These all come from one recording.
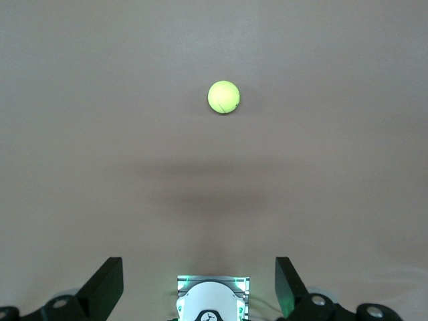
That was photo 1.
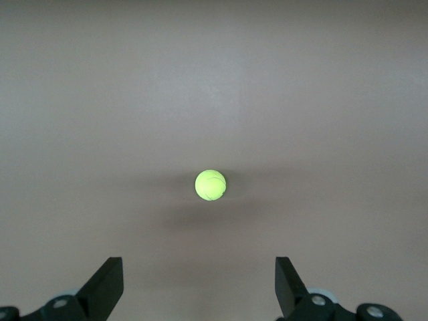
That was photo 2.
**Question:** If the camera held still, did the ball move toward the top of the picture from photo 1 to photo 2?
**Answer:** No

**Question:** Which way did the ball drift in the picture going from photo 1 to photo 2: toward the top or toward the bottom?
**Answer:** Toward the bottom

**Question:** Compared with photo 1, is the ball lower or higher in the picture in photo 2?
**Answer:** Lower

